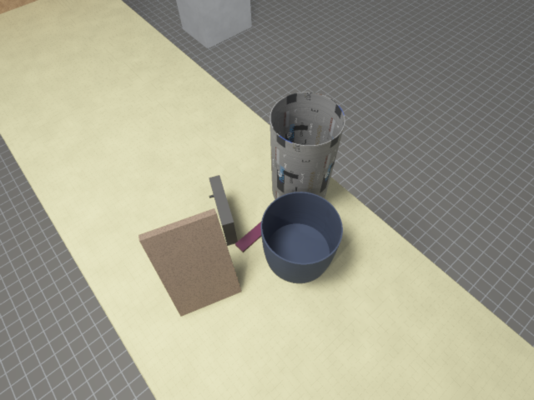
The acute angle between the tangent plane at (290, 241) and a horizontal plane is 0°.
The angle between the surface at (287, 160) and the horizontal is 89°.
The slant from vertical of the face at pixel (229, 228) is 0°.
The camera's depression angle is 58°.
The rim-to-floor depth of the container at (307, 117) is 210 millimetres.
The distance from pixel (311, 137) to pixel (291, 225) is 181 millimetres.
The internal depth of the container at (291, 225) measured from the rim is 107 millimetres.
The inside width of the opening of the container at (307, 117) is 120 millimetres.
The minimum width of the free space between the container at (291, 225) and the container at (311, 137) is 17 millimetres.
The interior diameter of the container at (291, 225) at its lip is 133 millimetres.
